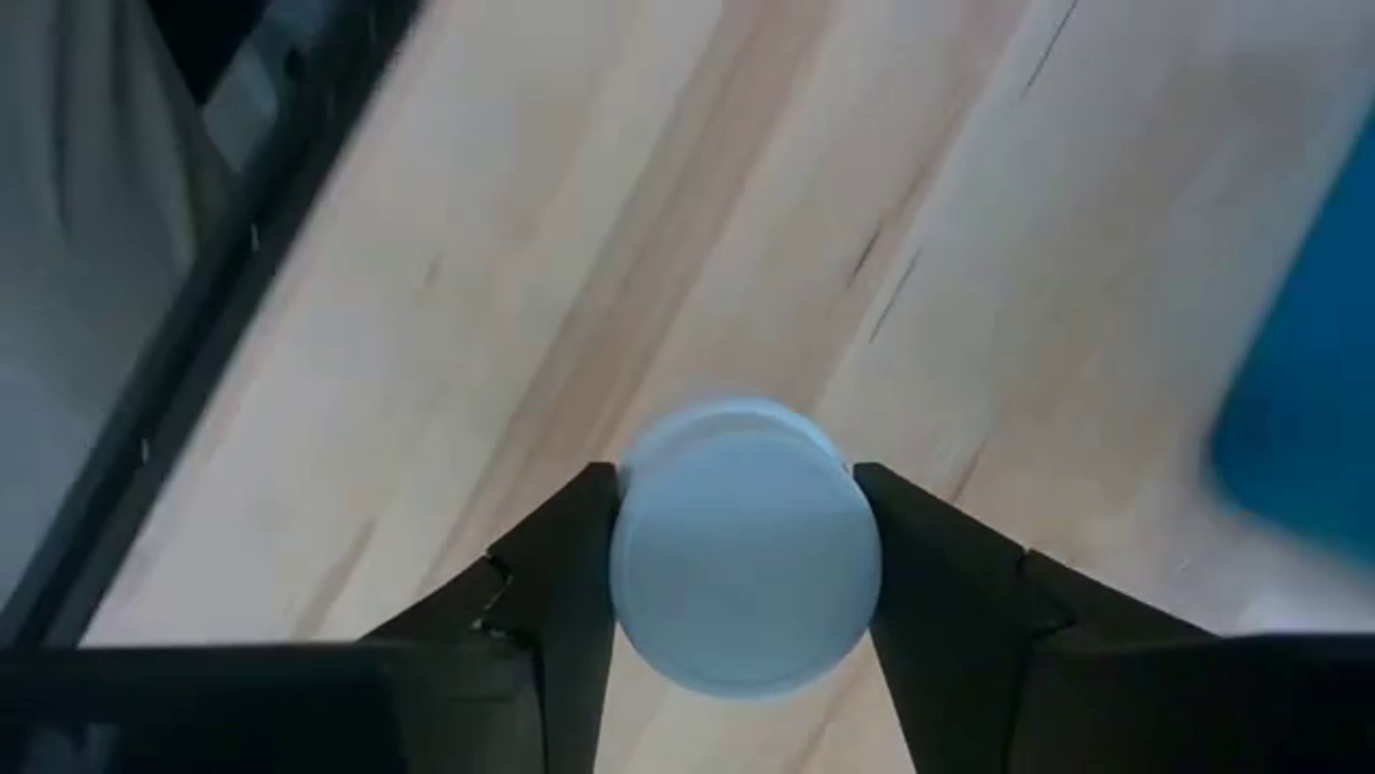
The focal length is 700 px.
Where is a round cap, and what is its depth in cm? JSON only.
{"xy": [643, 564], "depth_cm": 8.3}
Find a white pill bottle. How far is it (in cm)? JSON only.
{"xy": [748, 545], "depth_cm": 8.4}
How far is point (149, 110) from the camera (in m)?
0.36
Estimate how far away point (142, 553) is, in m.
0.18
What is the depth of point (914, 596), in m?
0.08
